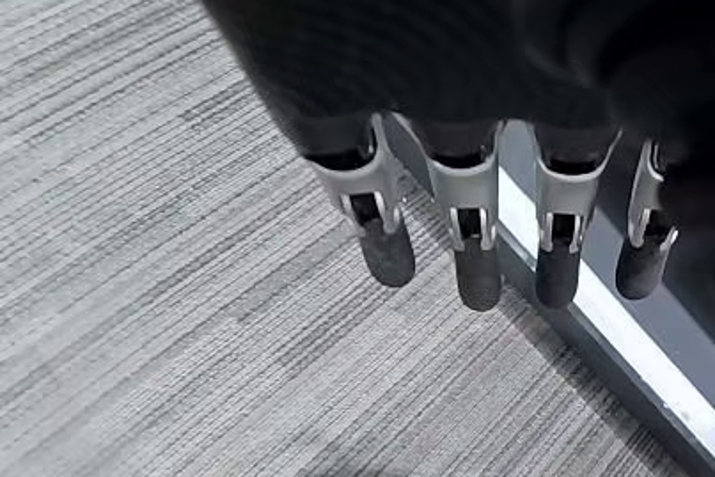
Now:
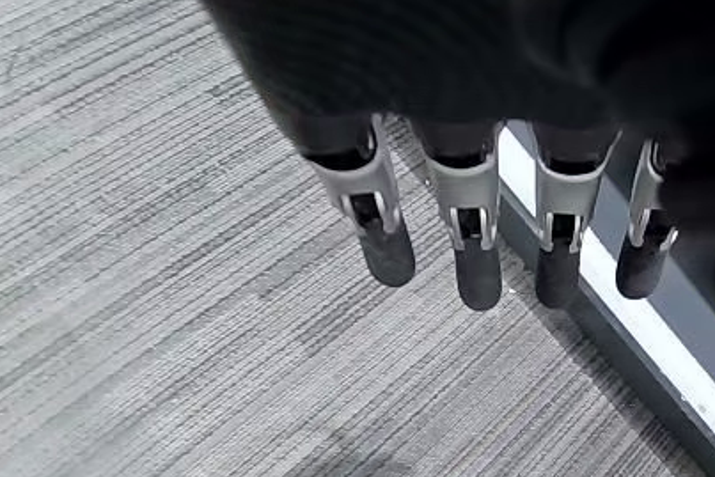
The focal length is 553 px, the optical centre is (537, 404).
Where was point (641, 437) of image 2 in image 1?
[627, 445]
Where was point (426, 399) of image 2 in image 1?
[411, 417]
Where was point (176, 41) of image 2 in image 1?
[146, 67]
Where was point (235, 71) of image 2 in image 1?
[207, 95]
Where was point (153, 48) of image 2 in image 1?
[123, 75]
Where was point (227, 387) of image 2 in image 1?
[208, 413]
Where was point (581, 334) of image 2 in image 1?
[563, 345]
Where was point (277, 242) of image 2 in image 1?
[254, 264]
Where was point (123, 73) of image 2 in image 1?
[92, 101]
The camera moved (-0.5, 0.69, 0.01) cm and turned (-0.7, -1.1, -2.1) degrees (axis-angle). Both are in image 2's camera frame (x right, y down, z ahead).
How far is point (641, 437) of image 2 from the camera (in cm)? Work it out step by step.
Match in image 1: (627, 445)
Lens distortion: small
With the camera's turn undone = (627, 445) rotated by (0.7, 1.1, 2.1) degrees = (636, 442)
Disparity in x = 636 - 641 = -5 px, too small to triangulate
Depth by eye ≈ 66.7 cm
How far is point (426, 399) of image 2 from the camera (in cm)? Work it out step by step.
Match in image 1: (411, 417)
Lens distortion: small
With the camera's turn undone = (411, 417) rotated by (0.7, 1.1, 2.1) degrees = (422, 406)
Disparity in y = 406 - 399 = 7 px, too small to triangulate
Depth by eye ≈ 58.8 cm
